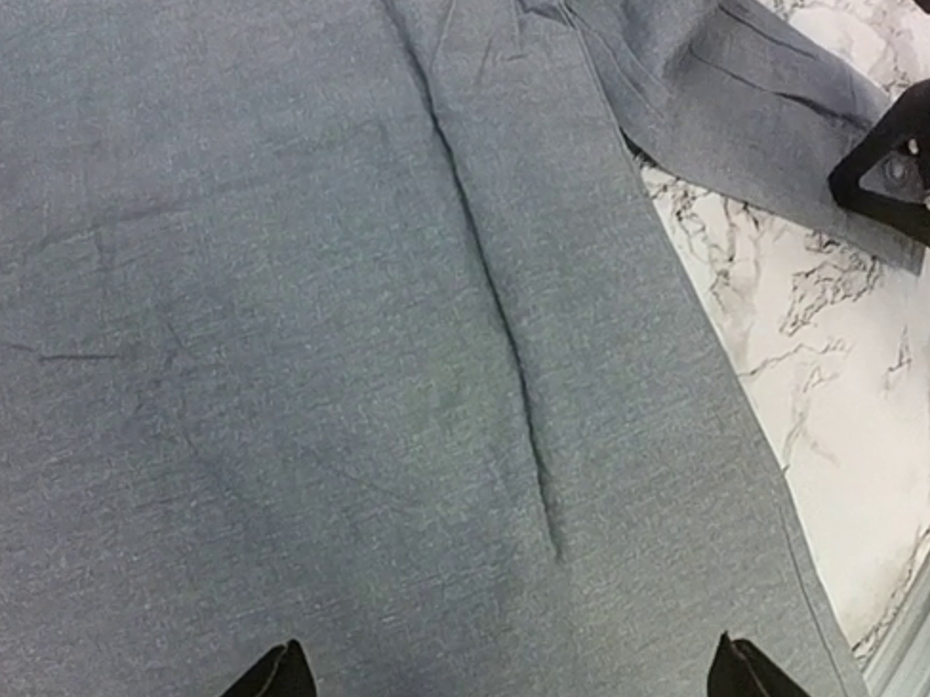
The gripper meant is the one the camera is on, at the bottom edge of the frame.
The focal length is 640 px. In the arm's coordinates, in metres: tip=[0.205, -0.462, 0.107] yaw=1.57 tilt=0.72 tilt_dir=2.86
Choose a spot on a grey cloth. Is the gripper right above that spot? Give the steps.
Grey cloth: pixel (296, 326)
Going straight down, the gripper lands at: (439, 603)
Gap right in the image ≈ -0.045 m
Gap up in the image ≈ 0.082 m
Image right, in the arm's axes = (cos(yaw), sin(yaw)) = (cos(1.57), sin(1.57)) = (0.001, 1.000)
Image up, in the arm's axes = (-sin(yaw), cos(yaw)) = (-1.000, 0.001)
Move = gap right × image right + gap up × image up = -0.045 × (0.001, 1.000) + 0.082 × (-1.000, 0.001) = (-0.082, -0.045) m
Target = tip + move = (0.205, -0.462) + (-0.082, -0.045) = (0.123, -0.507) m
Length of the move = √((-0.082)² + (-0.045)²) = 0.094 m
Lined up (within 0.02 m)? 0.094 ≥ 0.02, so no
